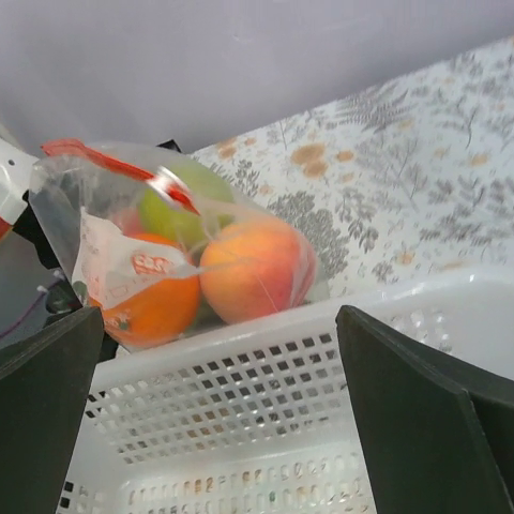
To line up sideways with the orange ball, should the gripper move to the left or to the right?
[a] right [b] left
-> b
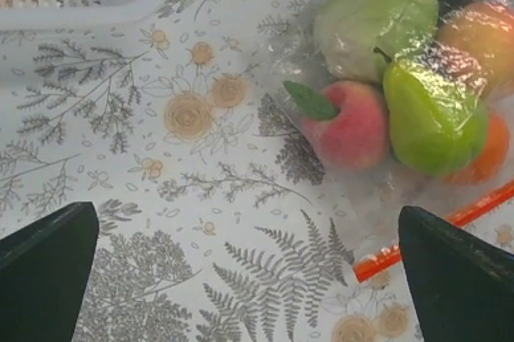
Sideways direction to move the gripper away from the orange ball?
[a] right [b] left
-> b
